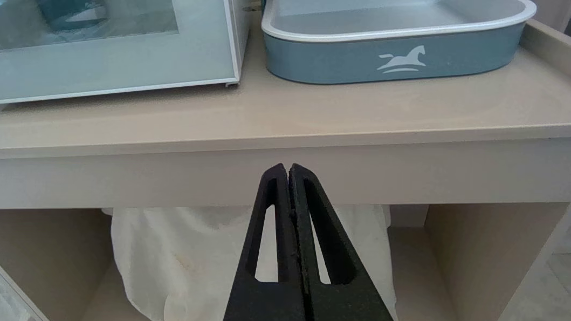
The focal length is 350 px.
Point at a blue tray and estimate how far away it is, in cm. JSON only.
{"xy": [398, 45], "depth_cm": 40.8}
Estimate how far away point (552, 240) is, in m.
0.459
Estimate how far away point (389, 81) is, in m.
0.436
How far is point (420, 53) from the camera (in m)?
0.412
